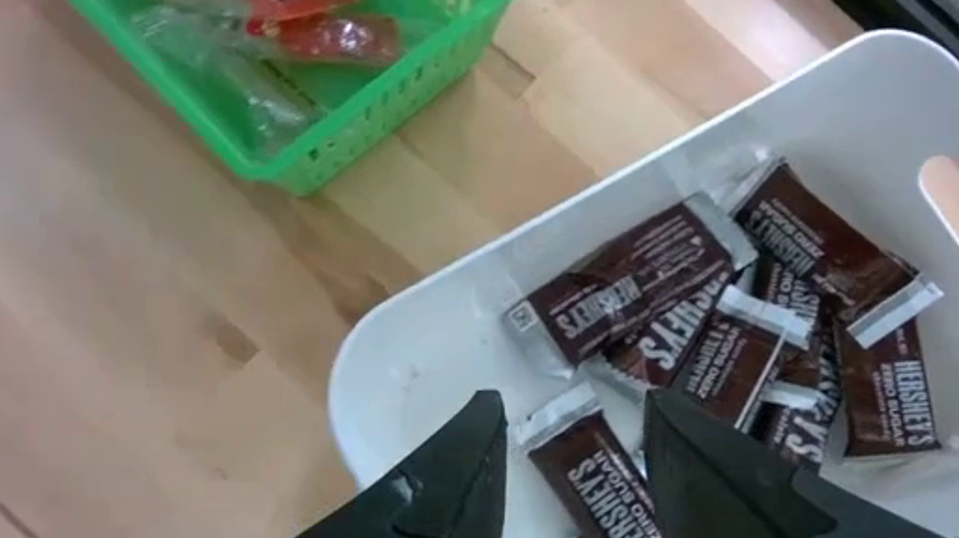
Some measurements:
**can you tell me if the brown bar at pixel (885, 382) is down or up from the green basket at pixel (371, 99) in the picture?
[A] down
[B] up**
[A] down

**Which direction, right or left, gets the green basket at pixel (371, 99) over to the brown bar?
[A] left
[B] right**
[B] right

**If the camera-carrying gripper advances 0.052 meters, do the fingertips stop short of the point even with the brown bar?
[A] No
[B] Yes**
[B] Yes

